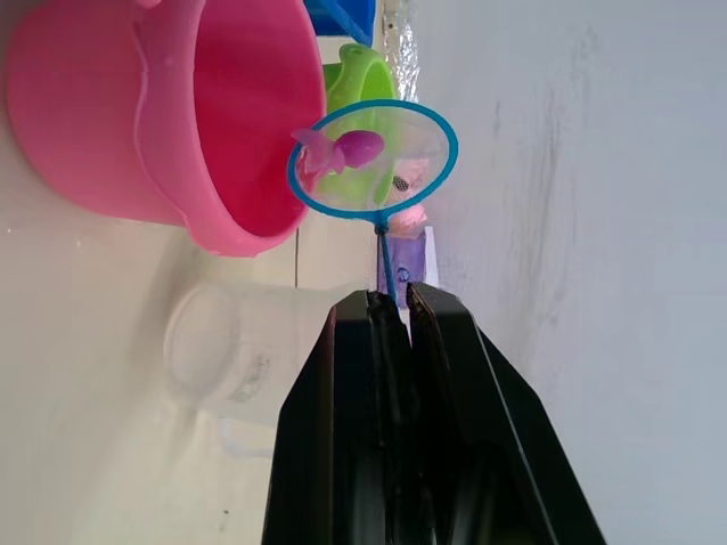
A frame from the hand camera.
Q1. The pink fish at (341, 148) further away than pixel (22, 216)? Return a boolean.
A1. true

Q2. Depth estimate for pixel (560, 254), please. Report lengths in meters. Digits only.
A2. 0.681

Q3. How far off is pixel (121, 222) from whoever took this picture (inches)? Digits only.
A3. 7.5

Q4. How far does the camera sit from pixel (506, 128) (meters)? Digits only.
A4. 0.687

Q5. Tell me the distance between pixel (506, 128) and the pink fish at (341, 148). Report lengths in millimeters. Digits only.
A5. 578

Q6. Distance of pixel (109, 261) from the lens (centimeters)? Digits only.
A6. 18.8

